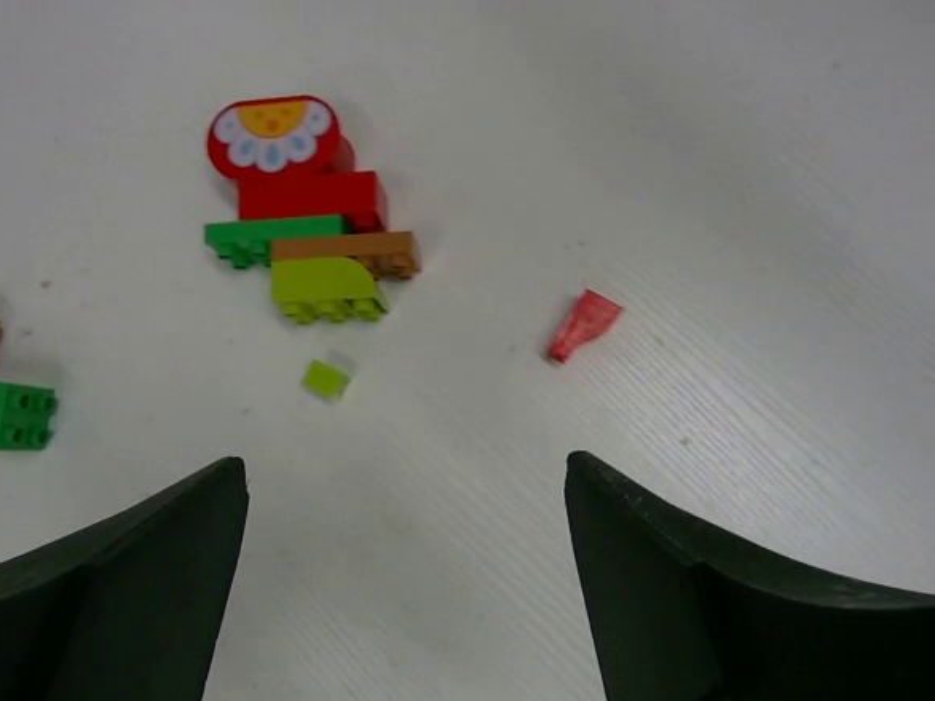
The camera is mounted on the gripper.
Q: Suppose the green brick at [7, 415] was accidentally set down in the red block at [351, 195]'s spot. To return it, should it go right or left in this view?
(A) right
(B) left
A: (B) left
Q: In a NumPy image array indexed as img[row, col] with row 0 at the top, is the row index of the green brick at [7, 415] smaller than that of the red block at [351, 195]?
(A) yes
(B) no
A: (B) no
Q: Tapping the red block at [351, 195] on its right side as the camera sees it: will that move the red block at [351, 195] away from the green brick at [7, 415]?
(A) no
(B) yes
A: (A) no
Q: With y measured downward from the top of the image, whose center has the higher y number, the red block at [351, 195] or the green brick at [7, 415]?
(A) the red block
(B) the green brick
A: (B) the green brick
